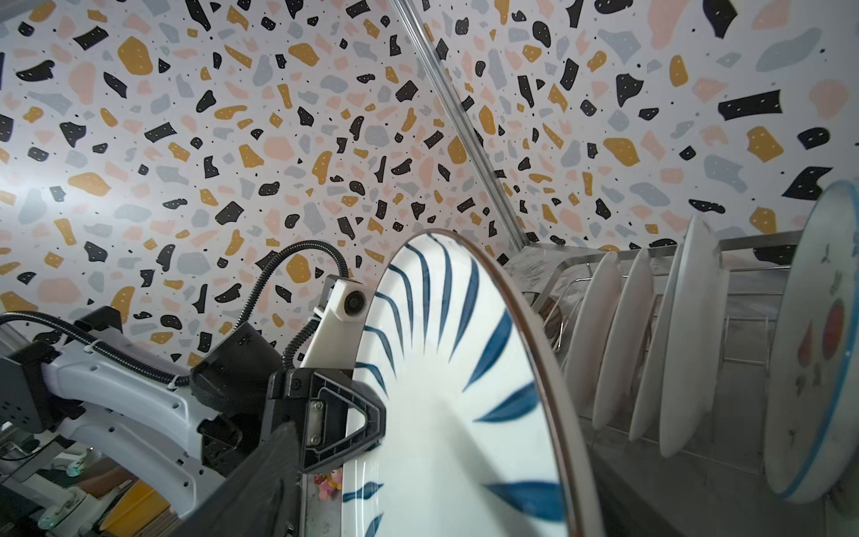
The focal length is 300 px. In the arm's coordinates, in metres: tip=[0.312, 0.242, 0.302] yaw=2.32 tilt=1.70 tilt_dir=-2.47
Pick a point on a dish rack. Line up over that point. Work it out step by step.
Dish rack: at (699, 493)
Spot straight below the gripper: (459, 497)
Gap right in the image ≈ 0.125 m
Gap up in the image ≈ 0.117 m
Image right, in the arm's axes = (cos(yaw), sin(yaw)) = (cos(2.32), sin(2.32)) = (-0.681, 0.732)
Image up, in the arm's axes = (-sin(yaw), cos(yaw)) = (-0.732, -0.681)
Move = gap right × image right + gap up × image up = 0.125 × (-0.681, 0.732) + 0.117 × (-0.732, -0.681) = (-0.171, 0.012) m
New position = tip + move = (0.312, 0.242) + (-0.171, 0.012) = (0.141, 0.254) m
Length of the move = √((-0.171)² + 0.012²) = 0.171 m
Lined up already (within 0.02 m)? 0.171 ≥ 0.02, so no
